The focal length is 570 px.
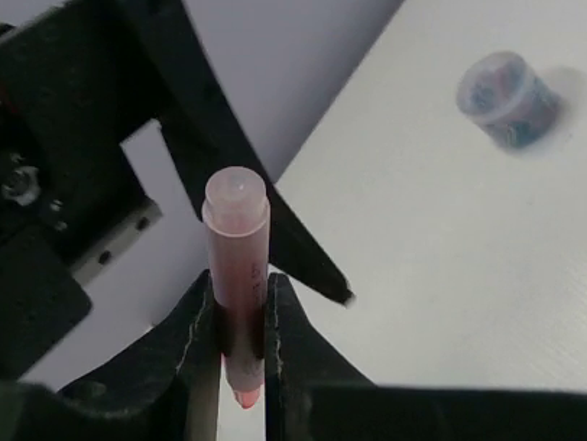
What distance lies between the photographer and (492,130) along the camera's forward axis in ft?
1.476

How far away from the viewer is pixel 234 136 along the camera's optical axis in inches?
7.25

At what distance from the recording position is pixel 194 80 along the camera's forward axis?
0.176 metres

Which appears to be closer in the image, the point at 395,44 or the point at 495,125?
the point at 495,125

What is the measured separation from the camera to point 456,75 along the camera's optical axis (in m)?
0.544

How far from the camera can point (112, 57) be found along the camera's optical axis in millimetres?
173

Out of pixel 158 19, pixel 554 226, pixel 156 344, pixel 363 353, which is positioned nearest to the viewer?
pixel 156 344

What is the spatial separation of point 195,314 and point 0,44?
9.7cm

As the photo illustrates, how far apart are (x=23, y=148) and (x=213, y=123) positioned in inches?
2.34

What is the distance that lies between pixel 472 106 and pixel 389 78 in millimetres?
180

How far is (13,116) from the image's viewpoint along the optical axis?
0.534ft

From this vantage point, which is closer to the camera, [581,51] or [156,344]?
[156,344]

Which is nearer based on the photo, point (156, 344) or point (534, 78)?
point (156, 344)

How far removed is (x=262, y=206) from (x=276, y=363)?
2.6 cm

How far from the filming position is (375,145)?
587 millimetres

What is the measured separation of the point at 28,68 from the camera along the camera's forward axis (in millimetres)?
155

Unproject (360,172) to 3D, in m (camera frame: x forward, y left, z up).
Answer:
(0.586, -0.068, 0.049)

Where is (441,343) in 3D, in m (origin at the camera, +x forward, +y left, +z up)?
(0.439, -0.112, -0.093)

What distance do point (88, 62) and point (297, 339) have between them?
0.116 meters

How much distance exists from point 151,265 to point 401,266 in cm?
35.8

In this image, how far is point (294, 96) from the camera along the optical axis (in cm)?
70.1

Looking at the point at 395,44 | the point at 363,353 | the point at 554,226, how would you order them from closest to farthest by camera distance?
the point at 554,226 < the point at 363,353 < the point at 395,44

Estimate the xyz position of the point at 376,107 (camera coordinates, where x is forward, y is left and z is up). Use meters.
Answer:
(0.612, -0.088, 0.121)
